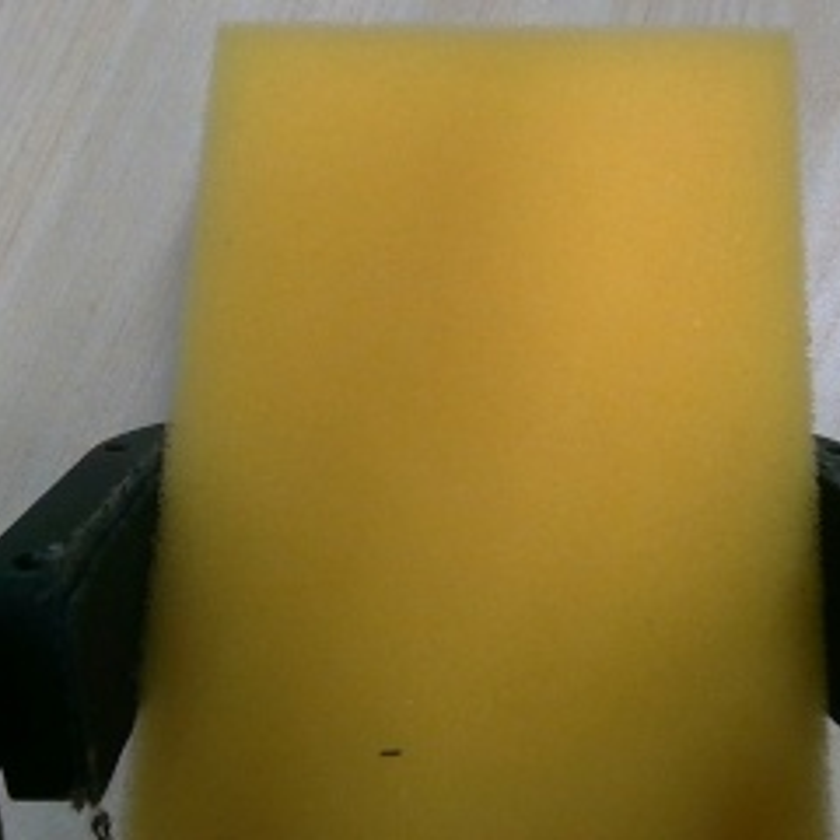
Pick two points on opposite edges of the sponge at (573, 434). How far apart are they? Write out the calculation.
True size ≈ 6.7 cm
Opposite edges: (173, 434), (810, 434)
Size in the image = 810 - 173 = 637 px
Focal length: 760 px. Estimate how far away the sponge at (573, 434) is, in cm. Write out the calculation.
Distance from the camera = focal length · true size / size in the image = 760 · 6.7 / 637 = 8.0 cm
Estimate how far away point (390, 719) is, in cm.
7.3
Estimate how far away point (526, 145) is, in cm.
8.1
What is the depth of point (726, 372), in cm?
7.8
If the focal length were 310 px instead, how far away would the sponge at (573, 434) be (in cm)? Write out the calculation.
Distance from the camera = focal length · true size / size in the image = 310 · 6.7 / 637 = 3.3 cm
